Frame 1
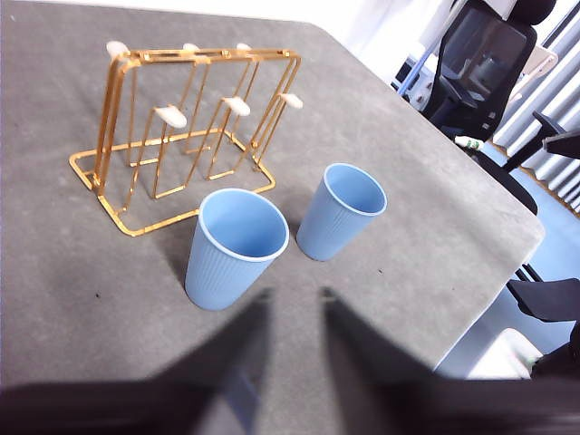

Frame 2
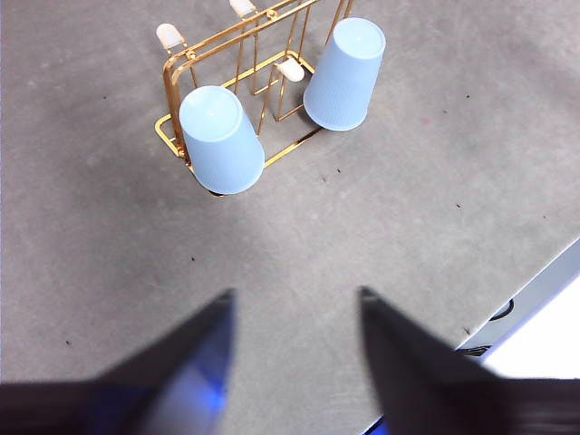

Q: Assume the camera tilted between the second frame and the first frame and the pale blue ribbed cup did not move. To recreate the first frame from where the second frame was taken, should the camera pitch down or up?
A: up
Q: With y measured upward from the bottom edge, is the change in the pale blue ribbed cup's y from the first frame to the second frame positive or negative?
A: positive
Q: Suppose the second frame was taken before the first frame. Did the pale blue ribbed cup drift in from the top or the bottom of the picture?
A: the top
